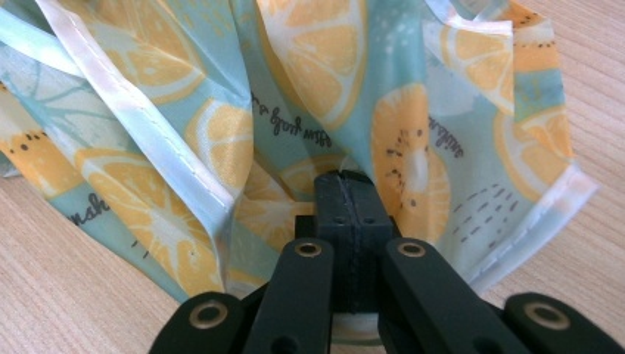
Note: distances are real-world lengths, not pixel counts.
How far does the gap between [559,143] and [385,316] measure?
8.0 centimetres

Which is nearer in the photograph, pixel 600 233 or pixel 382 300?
pixel 382 300

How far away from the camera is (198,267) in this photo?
98mm

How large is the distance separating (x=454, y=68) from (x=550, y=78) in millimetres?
35

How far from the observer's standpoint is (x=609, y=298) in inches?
4.04

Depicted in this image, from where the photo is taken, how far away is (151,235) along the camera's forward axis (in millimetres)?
100

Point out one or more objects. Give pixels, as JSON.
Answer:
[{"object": "bag", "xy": [295, 111]}]

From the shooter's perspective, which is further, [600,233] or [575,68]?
[575,68]

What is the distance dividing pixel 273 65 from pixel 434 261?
0.283 ft

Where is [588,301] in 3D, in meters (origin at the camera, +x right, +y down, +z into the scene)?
(0.090, 0.040, 0.103)

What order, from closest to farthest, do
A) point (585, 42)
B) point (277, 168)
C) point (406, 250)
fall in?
point (406, 250)
point (277, 168)
point (585, 42)

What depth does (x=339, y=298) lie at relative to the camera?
0.080 metres

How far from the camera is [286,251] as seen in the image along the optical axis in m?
0.071

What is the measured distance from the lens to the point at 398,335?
0.066m

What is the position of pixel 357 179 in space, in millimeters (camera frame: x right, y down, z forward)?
(15, 1, 105)

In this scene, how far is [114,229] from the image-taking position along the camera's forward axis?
0.105 metres

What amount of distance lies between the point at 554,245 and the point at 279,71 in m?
0.108

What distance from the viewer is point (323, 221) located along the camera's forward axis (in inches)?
3.17
